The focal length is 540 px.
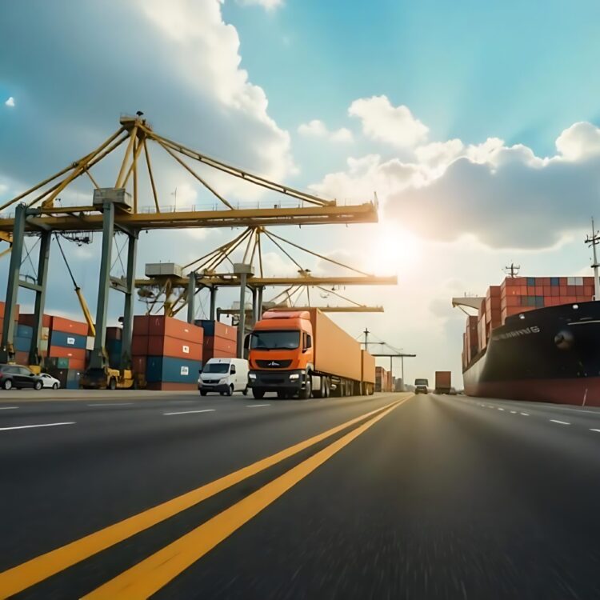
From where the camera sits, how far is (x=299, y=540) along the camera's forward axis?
2.66 metres

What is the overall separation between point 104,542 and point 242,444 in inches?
163

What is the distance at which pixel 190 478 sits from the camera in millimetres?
4238

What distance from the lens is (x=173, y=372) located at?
1699 inches

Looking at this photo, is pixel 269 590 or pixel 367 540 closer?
pixel 269 590

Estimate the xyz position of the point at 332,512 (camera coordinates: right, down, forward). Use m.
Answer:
(0.20, 1.29, 3.29)

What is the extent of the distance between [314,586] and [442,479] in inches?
108

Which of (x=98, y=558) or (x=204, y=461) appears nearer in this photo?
(x=98, y=558)

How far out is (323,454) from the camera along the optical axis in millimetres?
5859

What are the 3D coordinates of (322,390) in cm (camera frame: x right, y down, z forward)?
(114, 451, 2719)

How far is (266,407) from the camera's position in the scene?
15633 millimetres

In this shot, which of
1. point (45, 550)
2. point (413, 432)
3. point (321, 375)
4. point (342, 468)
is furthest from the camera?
point (321, 375)

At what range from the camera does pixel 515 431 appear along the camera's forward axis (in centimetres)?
908

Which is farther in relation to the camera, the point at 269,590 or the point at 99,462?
the point at 99,462

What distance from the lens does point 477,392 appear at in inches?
1689

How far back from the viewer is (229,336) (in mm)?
56094

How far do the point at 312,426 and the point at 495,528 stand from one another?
21.5ft

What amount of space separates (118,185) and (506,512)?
44.7 m

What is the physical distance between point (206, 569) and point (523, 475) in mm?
3508

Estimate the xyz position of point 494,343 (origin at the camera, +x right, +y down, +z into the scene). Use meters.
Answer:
(11.44, 2.56, 31.84)

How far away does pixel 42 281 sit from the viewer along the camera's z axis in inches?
1559

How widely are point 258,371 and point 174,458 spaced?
17.6 m

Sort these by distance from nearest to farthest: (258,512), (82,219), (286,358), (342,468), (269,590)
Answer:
(269,590) < (258,512) < (342,468) < (286,358) < (82,219)
